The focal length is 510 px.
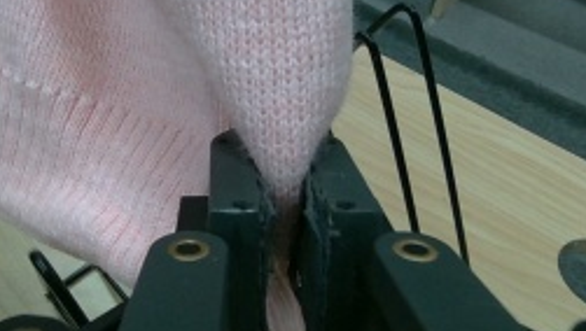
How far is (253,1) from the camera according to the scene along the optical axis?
0.08 metres

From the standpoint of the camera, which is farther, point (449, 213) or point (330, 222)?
point (449, 213)

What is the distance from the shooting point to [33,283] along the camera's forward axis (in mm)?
295

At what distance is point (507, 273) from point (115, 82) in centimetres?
27.8

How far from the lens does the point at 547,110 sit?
1274mm

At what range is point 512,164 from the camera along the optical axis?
1.258 ft

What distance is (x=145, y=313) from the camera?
0.188ft

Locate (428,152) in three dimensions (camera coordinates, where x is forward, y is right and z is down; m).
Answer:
(0.384, 0.097, -0.010)

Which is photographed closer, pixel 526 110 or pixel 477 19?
pixel 526 110

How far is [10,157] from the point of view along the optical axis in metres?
0.14

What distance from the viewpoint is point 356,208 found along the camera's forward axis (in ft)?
0.26

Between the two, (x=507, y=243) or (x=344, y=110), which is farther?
(x=344, y=110)

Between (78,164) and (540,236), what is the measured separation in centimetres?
30.3

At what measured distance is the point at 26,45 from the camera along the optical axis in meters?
0.13

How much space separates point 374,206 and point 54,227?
10.7 centimetres

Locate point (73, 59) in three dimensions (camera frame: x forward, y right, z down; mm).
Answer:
(132, -60, -29)

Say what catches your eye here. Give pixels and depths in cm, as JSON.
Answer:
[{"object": "pink beanie", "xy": [87, 33], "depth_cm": 12.7}]

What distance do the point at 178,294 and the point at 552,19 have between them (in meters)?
1.67
